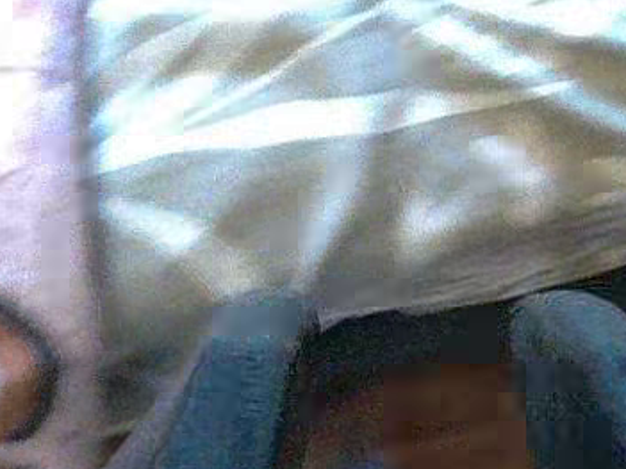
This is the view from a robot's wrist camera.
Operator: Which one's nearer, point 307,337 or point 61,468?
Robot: point 307,337
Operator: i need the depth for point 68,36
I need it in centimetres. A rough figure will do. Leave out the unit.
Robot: 30
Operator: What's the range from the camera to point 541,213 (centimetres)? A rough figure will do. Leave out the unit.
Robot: 30
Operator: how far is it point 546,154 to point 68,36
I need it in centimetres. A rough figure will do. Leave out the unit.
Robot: 20
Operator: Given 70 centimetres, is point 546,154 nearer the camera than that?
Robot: yes
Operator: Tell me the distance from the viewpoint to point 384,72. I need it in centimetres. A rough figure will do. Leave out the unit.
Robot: 29
